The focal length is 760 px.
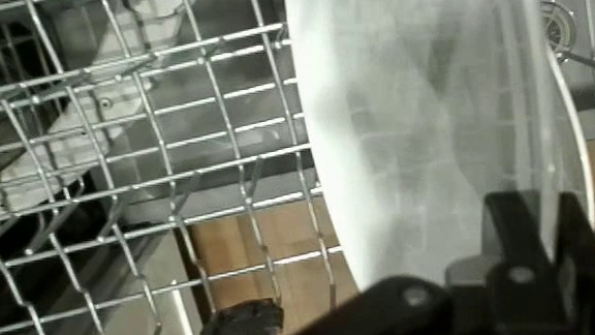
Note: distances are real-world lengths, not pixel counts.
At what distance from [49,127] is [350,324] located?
48.0 cm

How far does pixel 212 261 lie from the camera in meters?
1.21

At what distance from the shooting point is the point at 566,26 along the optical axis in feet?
2.77

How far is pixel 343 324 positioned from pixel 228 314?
45.7cm

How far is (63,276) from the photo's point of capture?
0.58 m

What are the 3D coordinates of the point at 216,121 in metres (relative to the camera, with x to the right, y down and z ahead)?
(-0.054, -0.032, 0.537)

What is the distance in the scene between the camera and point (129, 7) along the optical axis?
526mm

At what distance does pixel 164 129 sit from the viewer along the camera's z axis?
549 millimetres

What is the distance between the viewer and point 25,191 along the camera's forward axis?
0.57 metres

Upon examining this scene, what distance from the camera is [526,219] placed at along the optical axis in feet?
0.48

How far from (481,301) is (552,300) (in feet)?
0.04

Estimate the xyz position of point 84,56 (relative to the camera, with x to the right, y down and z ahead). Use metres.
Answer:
(-0.140, -0.074, 0.532)

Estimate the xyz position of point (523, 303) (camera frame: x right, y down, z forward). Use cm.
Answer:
(3.5, 2.1, 11.5)

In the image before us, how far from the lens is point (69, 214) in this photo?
1.884 feet

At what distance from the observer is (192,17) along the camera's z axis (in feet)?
1.58

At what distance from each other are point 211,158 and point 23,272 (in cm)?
15.8

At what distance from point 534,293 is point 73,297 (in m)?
0.52
